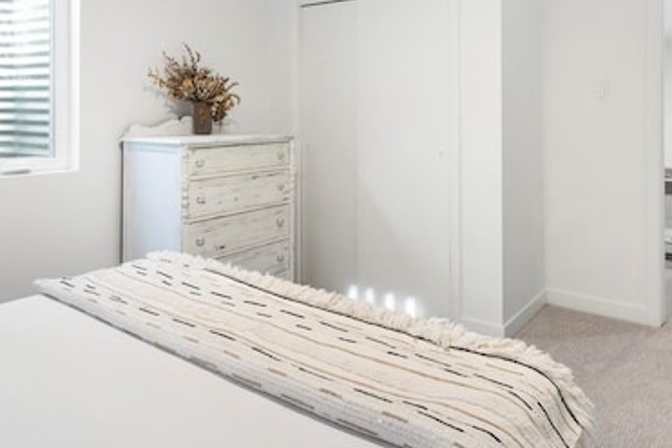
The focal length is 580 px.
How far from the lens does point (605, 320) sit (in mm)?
3660

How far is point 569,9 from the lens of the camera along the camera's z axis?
142 inches

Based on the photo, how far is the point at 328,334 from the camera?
1507 millimetres

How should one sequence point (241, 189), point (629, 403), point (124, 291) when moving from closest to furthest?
point (124, 291) < point (629, 403) < point (241, 189)

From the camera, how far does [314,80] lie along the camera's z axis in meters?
3.94

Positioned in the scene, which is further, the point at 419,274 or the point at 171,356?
the point at 419,274

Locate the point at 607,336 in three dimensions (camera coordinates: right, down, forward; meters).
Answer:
(1.54, 0.62, 3.39)

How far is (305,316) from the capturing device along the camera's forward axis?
1.63 metres

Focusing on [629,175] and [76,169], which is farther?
[629,175]

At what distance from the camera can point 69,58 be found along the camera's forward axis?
2946 millimetres

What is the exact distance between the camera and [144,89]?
10.6 feet

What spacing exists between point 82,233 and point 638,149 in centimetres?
323

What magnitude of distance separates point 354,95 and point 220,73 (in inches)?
34.9

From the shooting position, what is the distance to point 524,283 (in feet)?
11.8

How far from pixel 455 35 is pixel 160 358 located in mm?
2516

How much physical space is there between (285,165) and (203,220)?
678mm

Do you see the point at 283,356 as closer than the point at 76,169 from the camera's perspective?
Yes

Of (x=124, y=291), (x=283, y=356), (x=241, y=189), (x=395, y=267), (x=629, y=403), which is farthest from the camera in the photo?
(x=395, y=267)

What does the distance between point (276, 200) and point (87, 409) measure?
218 cm

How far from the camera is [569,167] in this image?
12.3 ft

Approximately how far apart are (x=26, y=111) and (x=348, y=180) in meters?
1.97

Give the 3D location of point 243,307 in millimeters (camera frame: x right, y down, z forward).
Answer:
(-268, 234, 1698)

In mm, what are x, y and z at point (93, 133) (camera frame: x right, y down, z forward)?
(-1292, -487, 3028)
